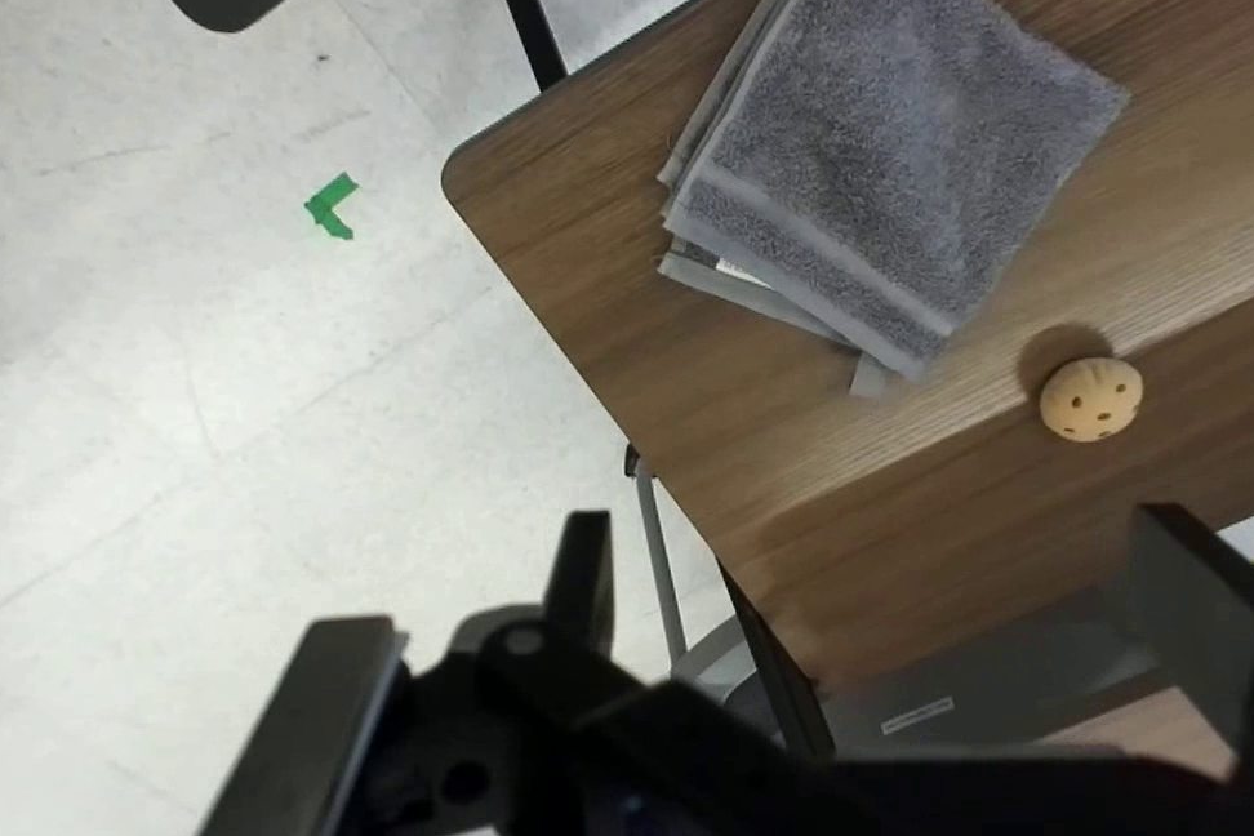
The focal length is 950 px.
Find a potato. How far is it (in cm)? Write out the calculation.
Pixel: (1093, 399)
Endpoints: (1087, 357), (1095, 442)
Apparent size = √((1095 − 1087)² + (442 − 357)²) = 85 px
Actual size ≈ 5.0 cm
Depth = focal length × actual size ÷ apparent size = 950 × 5.0 ÷ 85 = 55.9 cm
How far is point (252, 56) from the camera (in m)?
1.121
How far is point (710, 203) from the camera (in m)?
0.467
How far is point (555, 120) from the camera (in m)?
0.460
